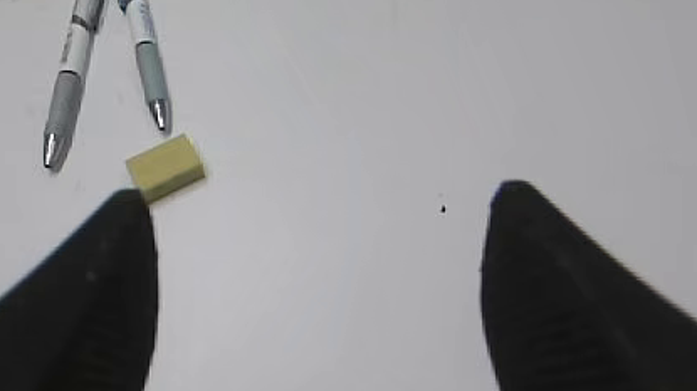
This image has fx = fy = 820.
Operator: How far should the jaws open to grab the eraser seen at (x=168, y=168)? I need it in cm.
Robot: It measures about 2.9 centimetres.
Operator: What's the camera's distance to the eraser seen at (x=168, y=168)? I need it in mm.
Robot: The eraser seen at (x=168, y=168) sits about 363 millimetres away.
